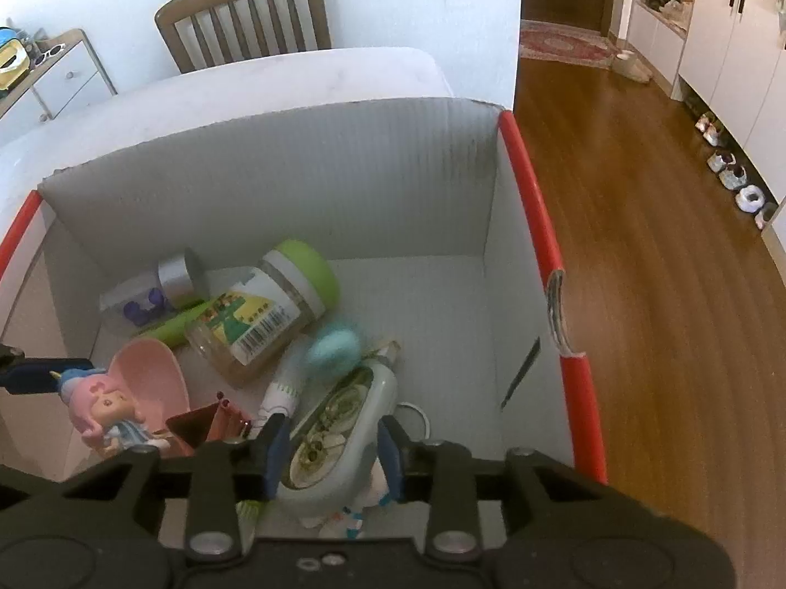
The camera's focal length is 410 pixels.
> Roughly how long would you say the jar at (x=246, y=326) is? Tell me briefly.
Roughly 8.0 centimeters.
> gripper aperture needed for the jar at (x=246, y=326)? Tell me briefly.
Maybe 4.1 centimeters.
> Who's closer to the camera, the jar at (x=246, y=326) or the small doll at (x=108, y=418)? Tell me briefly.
The small doll.
